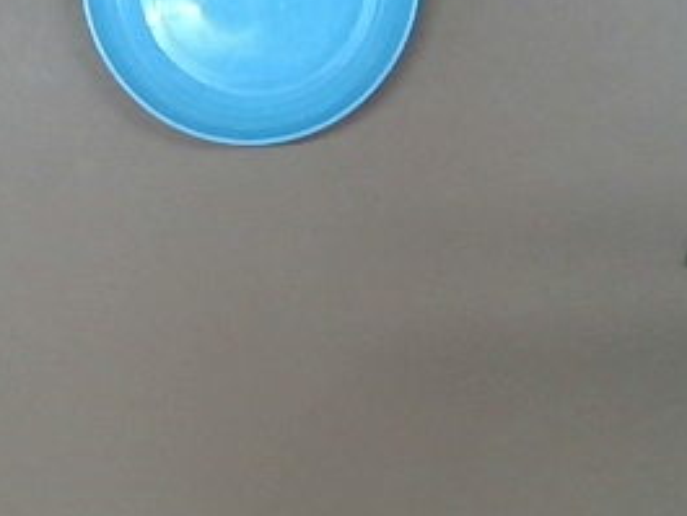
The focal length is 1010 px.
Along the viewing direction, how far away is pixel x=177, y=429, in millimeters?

640 mm

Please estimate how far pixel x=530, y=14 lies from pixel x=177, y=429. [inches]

13.3 in

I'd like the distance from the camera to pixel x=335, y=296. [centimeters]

63.5 cm

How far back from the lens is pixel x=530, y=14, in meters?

0.618 m

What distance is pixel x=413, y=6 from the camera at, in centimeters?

59.0 cm

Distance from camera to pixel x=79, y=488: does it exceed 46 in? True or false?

False

